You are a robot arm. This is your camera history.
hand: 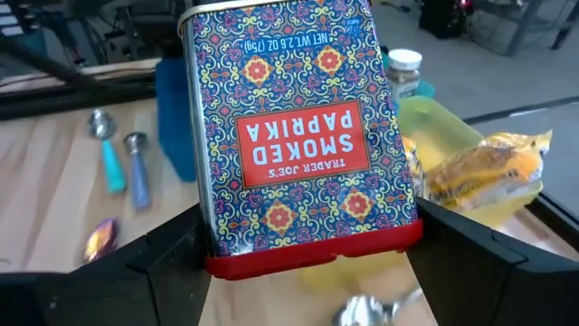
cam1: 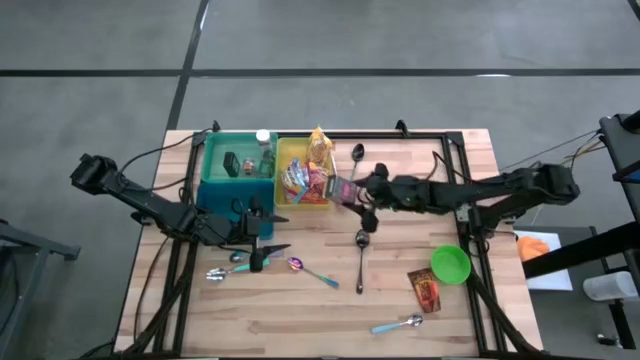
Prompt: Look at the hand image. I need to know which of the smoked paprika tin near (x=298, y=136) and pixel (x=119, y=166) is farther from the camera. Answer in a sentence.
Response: Of the smoked paprika tin near (x=298, y=136) and pixel (x=119, y=166), the one sitting further away is pixel (x=119, y=166).

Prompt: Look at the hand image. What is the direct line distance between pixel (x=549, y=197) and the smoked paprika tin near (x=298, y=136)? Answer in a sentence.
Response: The actual distance between pixel (x=549, y=197) and the smoked paprika tin near (x=298, y=136) is close to 40.5 centimetres.

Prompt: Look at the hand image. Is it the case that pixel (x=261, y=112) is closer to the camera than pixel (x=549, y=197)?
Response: yep

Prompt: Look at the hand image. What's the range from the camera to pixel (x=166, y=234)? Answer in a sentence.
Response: Pixel (x=166, y=234) is at a depth of 7.5 centimetres.

